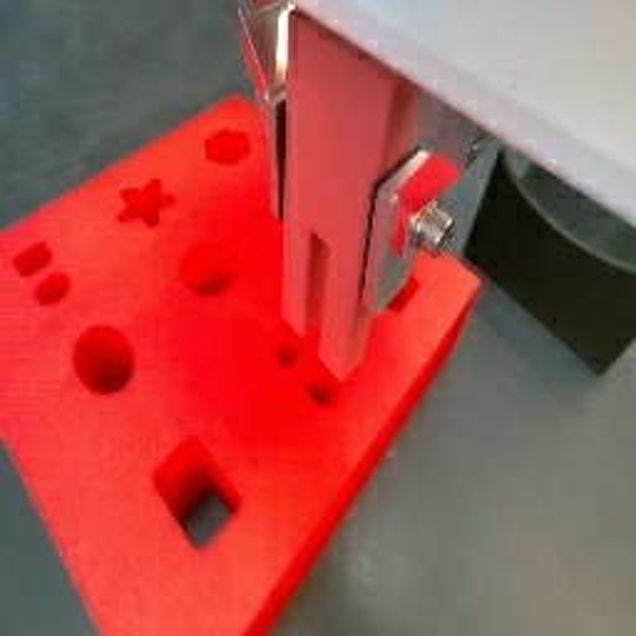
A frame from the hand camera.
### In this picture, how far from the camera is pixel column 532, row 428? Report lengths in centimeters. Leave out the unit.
24.8

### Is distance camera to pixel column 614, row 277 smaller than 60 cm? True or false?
True.

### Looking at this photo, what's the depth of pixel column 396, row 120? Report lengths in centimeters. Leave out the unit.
9.8

